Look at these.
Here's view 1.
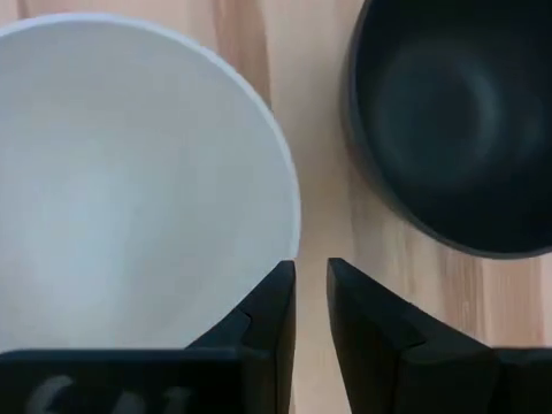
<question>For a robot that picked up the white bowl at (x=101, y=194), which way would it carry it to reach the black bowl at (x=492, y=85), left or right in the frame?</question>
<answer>Right</answer>
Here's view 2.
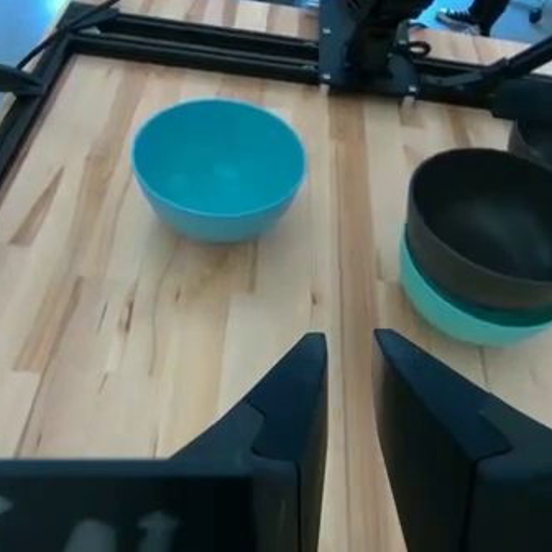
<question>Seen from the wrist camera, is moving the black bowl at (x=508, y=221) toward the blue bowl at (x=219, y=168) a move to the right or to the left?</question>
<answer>Left</answer>
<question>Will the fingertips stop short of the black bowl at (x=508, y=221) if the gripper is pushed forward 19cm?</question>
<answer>Yes</answer>
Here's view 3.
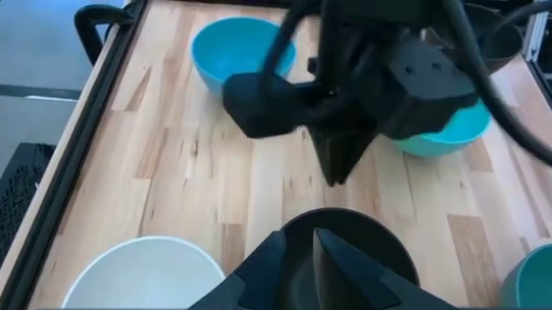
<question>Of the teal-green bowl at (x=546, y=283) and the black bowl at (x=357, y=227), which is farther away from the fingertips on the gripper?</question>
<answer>The teal-green bowl</answer>
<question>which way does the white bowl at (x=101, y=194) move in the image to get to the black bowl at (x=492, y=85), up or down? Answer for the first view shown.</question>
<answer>Up</answer>
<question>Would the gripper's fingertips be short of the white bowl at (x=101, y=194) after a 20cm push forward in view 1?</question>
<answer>No</answer>
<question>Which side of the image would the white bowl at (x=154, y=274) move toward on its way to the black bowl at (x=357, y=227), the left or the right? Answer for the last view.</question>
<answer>Right</answer>
